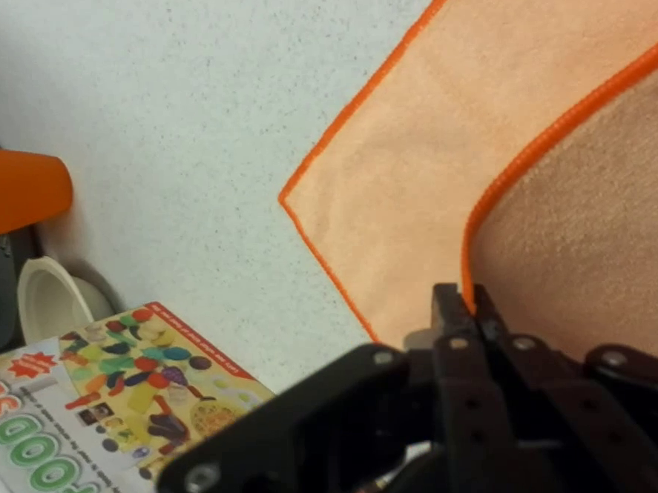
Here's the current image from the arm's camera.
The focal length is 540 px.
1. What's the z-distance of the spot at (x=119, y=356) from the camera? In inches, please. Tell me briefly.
About 15.2 inches.
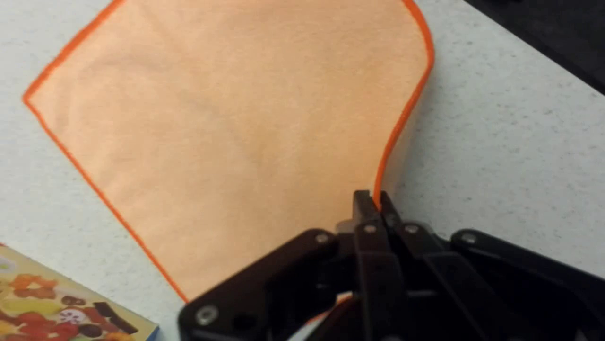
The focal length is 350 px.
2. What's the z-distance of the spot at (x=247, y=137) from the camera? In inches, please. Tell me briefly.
About 9.9 inches.
